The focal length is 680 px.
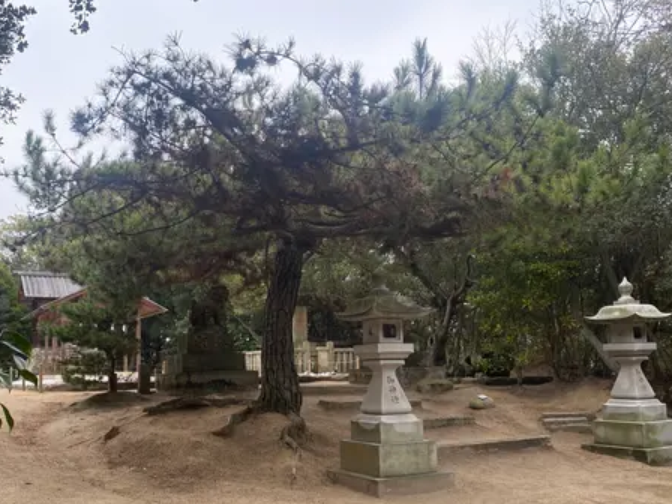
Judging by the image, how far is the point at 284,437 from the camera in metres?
8.16

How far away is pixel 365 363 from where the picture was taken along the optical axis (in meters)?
7.67

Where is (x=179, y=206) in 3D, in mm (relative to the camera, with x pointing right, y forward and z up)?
(-1897, 8146, 554)

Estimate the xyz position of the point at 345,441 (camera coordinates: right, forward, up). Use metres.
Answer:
(0.11, 7.58, -2.12)

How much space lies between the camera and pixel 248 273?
37.9 feet

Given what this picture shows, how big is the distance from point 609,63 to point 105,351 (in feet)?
36.0

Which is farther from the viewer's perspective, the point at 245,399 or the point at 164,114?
the point at 245,399

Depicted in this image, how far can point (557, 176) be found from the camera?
7267 millimetres

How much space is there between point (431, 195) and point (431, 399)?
22.8 feet

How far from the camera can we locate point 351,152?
708 centimetres

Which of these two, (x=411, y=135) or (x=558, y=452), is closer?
(x=411, y=135)

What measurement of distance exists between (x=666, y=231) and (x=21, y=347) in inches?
521

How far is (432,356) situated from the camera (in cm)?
1644

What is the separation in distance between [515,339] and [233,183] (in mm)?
9397

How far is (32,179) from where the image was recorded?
739cm

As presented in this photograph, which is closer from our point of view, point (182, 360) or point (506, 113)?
point (506, 113)

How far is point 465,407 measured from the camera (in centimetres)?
1270

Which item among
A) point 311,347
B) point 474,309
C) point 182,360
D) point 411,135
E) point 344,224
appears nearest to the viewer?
point 411,135

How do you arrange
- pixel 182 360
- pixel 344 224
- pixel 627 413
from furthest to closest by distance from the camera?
pixel 182 360, pixel 627 413, pixel 344 224

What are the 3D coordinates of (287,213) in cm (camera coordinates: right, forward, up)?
(-58, 805, 45)

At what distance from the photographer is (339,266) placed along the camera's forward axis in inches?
659

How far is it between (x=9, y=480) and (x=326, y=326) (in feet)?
59.9

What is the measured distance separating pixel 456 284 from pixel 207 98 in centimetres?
1106
